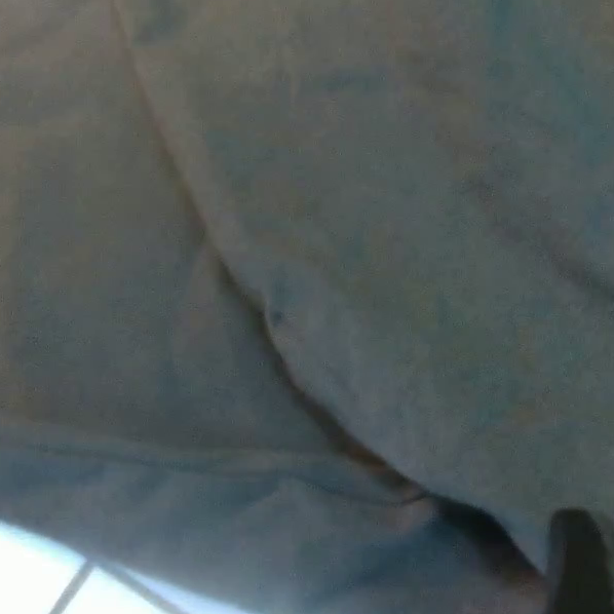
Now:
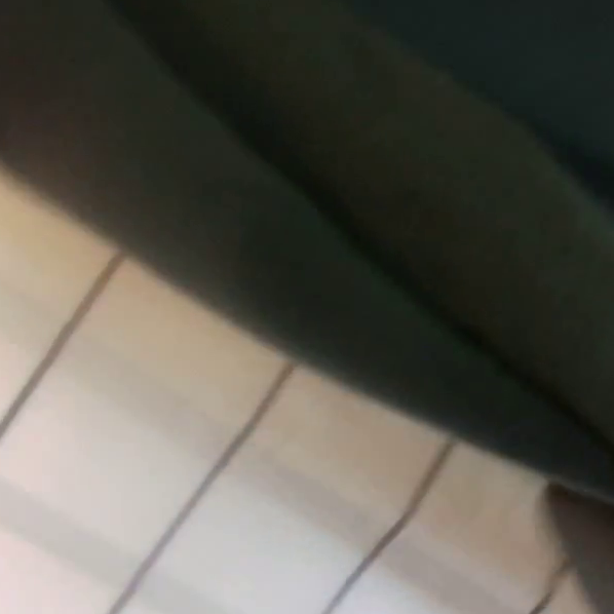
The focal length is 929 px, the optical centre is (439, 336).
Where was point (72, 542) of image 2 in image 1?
out of view
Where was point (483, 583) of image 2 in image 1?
out of view
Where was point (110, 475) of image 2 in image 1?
out of view
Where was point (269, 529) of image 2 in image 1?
out of view
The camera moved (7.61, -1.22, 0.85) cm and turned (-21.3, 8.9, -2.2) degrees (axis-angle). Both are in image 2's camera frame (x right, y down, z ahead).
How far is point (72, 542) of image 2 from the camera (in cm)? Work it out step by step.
Match in image 1: out of view, so can't triangulate
Estimated depth ≈ 23.2 cm
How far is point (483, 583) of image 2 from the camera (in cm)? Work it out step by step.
Match in image 1: out of view, so can't triangulate
Estimated depth ≈ 25.6 cm
